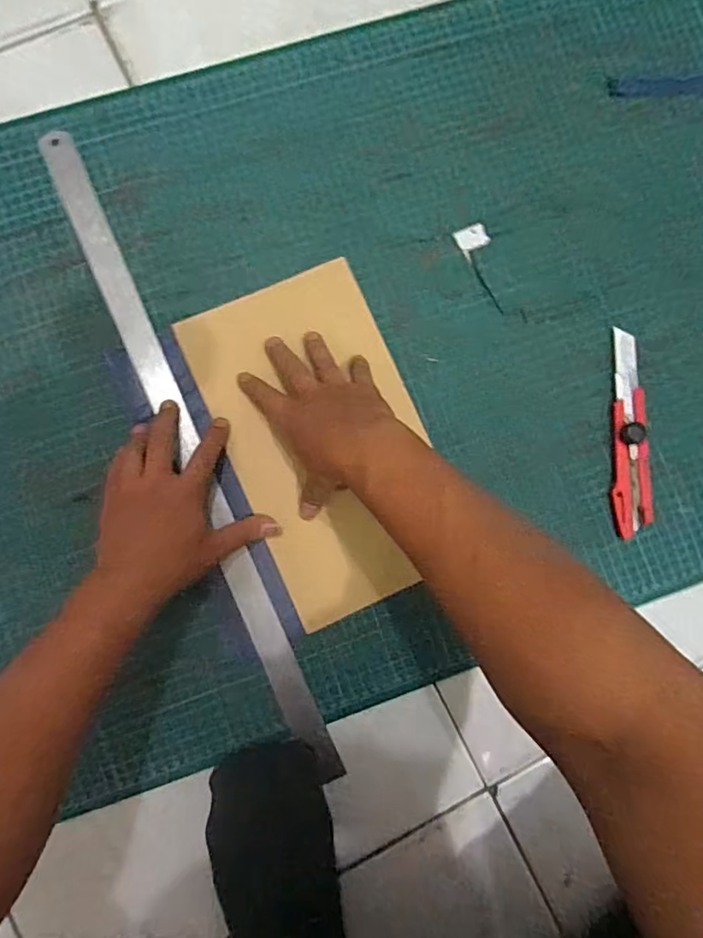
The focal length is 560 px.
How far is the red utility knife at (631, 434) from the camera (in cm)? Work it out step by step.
Edges: (620, 328), (633, 537)
Actual span parallel to the image plane ≈ 19.1 cm
Span in pixels = sqrt((633 - 620)^2 + (537 - 328)^2) = 209 px
Depth = focal length * actual span / span in pixels = 560 * 19.1 / 209 = 51.2 cm
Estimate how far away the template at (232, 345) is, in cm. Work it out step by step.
Edges: (259, 290), (394, 594)
Actual span parallel to the image plane ≈ 29.9 cm
Span in pixels = sqrt((394 - 259)^2 + (594 - 290)^2) = 333 px
Depth = focal length * actual span / span in pixels = 560 * 29.9 / 333 = 50.3 cm
